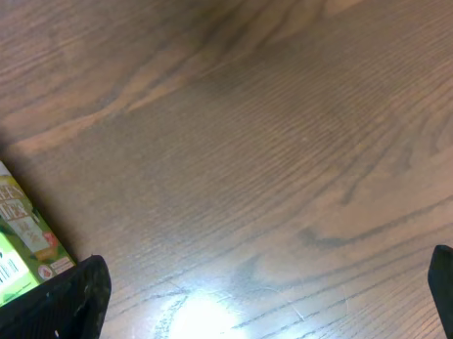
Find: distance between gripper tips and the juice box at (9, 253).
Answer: about 238 millimetres
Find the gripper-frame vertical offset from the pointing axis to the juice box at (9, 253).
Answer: 89 millimetres down
